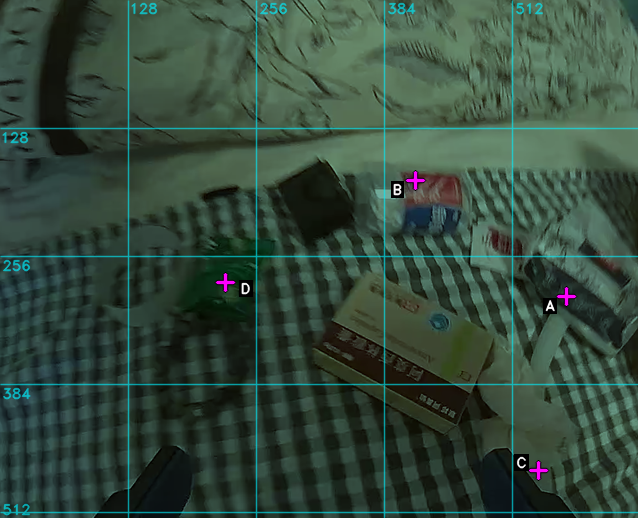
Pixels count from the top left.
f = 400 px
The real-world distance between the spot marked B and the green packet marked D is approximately 16.5 centimetres.
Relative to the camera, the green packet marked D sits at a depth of 28.7 centimetres.
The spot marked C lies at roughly 20.3 centimetres from the camera.
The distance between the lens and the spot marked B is 30.4 centimetres.
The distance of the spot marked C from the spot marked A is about 14.1 centimetres.
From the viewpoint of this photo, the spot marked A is 27.3 centimetres away.
